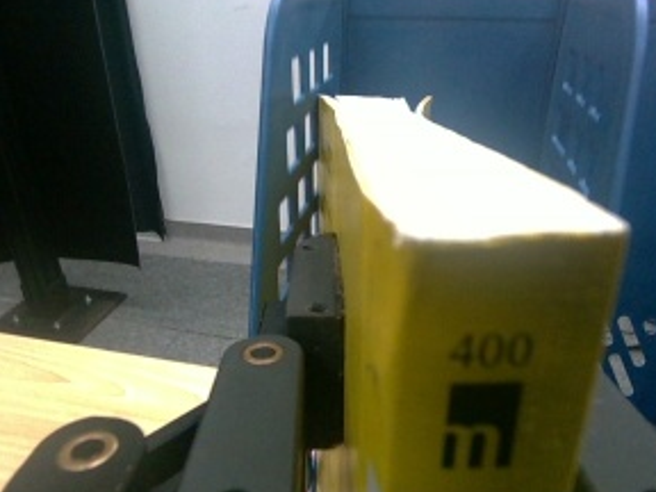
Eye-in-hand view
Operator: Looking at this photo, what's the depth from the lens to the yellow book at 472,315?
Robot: about 4.1 cm
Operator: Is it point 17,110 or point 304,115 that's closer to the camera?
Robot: point 304,115
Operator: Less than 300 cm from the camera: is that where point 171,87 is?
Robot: yep
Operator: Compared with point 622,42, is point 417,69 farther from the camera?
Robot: yep
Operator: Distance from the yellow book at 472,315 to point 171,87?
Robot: about 183.7 cm
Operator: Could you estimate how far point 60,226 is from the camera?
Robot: about 144.4 cm
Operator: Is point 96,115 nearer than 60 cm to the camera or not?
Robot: nope
